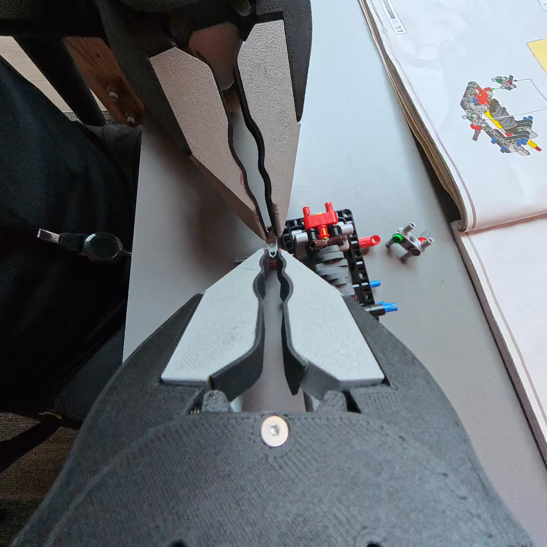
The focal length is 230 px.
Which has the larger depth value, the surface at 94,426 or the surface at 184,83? surface at 184,83
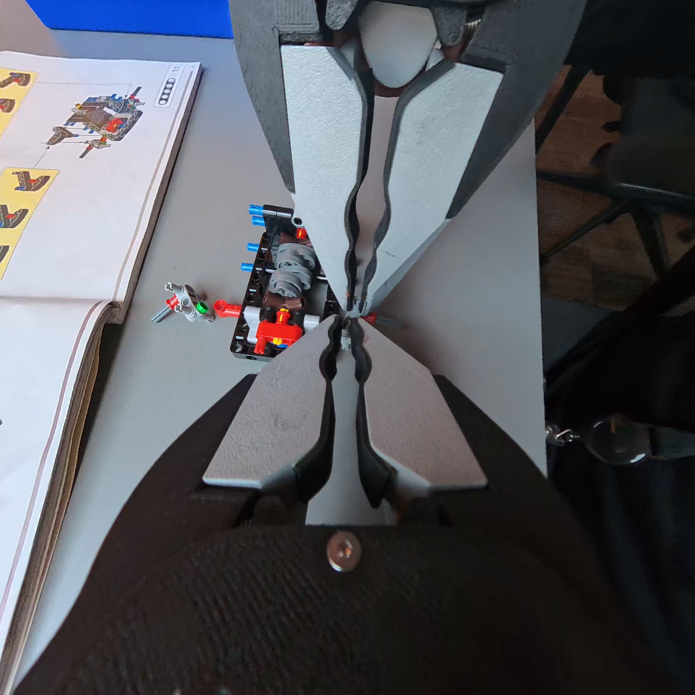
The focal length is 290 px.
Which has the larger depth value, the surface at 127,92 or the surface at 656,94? surface at 656,94
